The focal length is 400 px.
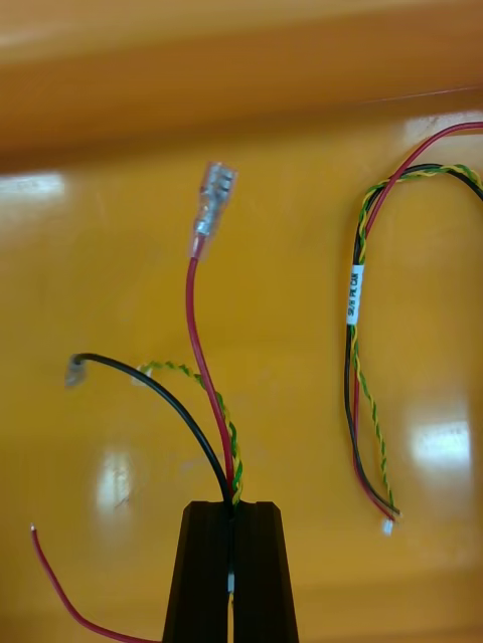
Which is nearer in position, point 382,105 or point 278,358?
point 382,105

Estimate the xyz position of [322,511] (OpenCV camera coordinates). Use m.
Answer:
(0.043, 0.092, 0.191)

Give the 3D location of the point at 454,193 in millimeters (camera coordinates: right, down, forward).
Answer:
(83, -48, 148)

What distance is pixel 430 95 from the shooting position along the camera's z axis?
5.43 inches

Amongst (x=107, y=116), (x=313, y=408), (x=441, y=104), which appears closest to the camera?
(x=107, y=116)

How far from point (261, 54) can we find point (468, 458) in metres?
0.187

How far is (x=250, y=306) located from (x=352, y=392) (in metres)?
0.059

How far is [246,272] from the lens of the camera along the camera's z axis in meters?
0.157

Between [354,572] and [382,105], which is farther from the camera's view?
[354,572]

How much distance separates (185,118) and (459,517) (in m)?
0.217

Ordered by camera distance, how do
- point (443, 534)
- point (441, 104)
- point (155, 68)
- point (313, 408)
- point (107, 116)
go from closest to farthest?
point (155, 68), point (107, 116), point (441, 104), point (313, 408), point (443, 534)

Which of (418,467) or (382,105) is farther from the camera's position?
(418,467)

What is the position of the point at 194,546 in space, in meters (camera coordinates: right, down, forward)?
(-0.009, 0.051, 0.088)

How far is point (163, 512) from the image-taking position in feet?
0.624

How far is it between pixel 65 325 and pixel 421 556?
0.675ft

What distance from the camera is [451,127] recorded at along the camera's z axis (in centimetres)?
14.1

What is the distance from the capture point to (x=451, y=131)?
0.141 m

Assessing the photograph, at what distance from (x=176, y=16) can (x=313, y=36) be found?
1.18 inches

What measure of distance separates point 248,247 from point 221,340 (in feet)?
0.129

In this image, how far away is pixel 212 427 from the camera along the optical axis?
0.580 ft

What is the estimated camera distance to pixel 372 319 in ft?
0.532

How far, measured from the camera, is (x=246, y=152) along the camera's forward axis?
0.471 feet

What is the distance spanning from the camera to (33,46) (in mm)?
78
